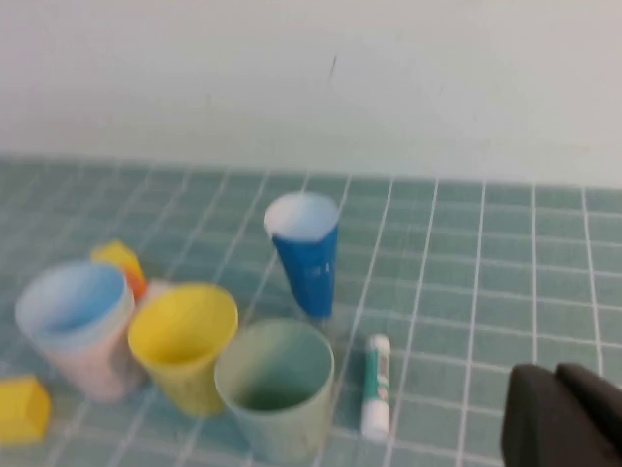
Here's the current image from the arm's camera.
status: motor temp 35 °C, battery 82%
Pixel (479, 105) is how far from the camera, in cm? 58
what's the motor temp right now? the motor temp is 35 °C.
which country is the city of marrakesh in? morocco
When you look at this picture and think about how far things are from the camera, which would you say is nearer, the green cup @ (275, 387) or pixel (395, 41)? green cup @ (275, 387)
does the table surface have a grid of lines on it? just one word yes
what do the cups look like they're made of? they look like they're made of plastic.
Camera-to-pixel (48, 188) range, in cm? 69
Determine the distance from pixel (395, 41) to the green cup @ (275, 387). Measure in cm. 33
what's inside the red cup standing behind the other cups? the cup standing behind the others is blue, not red.
